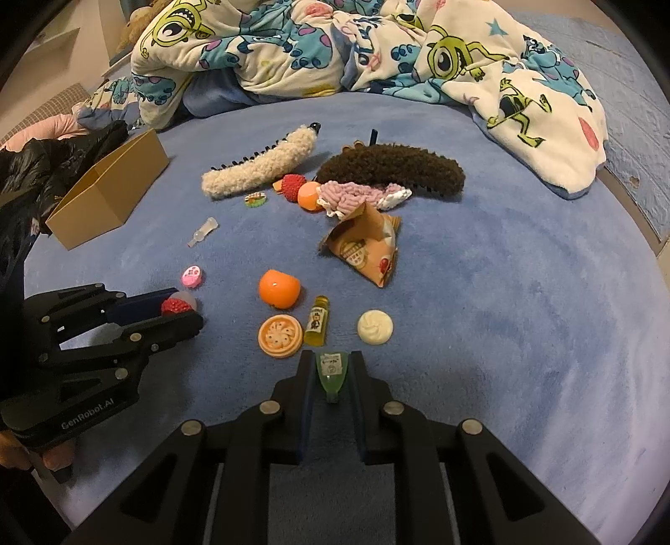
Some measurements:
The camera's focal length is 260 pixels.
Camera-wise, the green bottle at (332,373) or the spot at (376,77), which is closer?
the green bottle at (332,373)

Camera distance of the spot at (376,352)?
5.1 inches

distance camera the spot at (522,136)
8.1 inches

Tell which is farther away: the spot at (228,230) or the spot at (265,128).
the spot at (265,128)

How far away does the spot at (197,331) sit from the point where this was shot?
5.9 inches

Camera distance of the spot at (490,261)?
6.0 inches

